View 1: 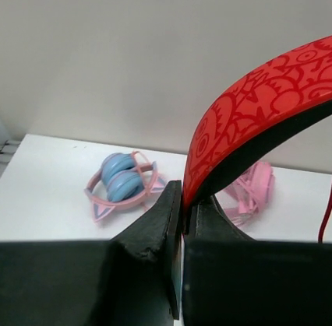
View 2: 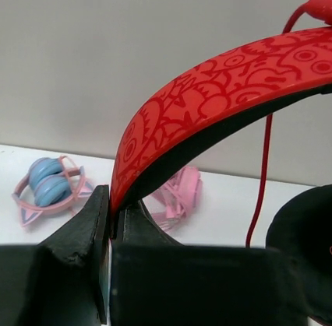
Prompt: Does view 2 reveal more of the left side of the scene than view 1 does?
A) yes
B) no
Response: B

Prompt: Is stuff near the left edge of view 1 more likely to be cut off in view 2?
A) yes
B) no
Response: A

